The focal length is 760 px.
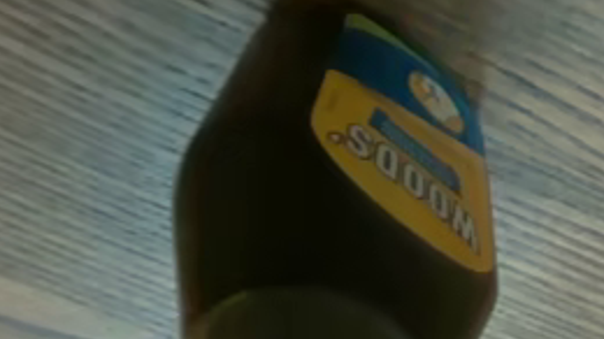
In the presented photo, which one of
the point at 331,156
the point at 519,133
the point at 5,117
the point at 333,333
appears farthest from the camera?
the point at 5,117

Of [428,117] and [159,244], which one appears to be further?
[159,244]

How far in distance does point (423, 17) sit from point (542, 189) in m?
0.049

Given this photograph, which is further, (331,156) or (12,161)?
(12,161)

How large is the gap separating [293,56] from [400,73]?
0.020 meters

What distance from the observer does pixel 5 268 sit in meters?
0.203

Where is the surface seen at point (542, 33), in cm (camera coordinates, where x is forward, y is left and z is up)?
(14.6, -4.8, 2.7)

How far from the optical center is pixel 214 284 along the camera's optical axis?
0.312 ft

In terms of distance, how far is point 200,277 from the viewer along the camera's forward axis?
9.8 cm

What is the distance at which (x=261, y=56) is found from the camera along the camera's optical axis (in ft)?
0.436

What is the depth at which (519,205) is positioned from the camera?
16.8 cm

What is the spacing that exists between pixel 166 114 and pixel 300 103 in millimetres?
65

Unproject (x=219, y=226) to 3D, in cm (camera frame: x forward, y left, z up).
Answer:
(10.1, 1.0, -0.7)

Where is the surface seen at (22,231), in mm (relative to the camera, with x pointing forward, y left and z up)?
(195, 68, -15)

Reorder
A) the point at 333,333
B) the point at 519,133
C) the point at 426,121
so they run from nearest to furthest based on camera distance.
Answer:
the point at 333,333 < the point at 426,121 < the point at 519,133

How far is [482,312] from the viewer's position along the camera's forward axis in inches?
4.22

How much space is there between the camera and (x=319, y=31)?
138mm

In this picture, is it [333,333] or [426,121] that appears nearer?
[333,333]

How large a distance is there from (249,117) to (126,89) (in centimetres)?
6.6

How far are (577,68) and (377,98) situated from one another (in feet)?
0.173

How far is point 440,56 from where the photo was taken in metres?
0.152

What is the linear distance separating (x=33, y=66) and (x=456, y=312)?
113 millimetres

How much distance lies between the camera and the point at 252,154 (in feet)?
0.346
